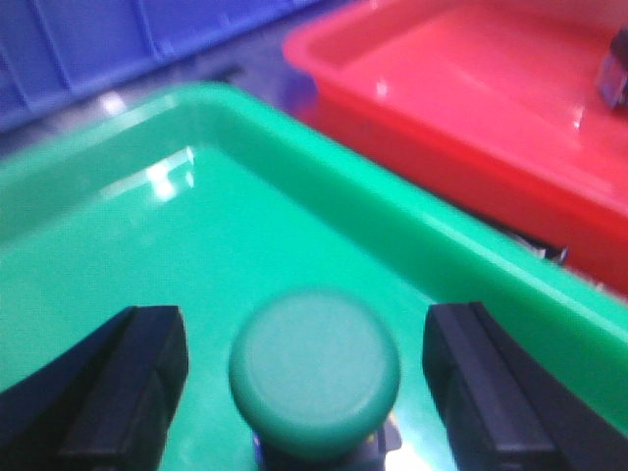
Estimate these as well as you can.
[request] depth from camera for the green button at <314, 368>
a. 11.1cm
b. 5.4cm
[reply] a
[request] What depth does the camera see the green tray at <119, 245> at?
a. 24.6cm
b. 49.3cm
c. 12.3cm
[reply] a
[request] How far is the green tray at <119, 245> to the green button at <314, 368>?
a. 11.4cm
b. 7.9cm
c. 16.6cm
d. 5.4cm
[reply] c
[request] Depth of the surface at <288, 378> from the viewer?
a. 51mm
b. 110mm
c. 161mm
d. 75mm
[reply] b
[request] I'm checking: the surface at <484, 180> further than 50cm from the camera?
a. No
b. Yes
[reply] a
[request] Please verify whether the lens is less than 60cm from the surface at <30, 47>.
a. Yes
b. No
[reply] a
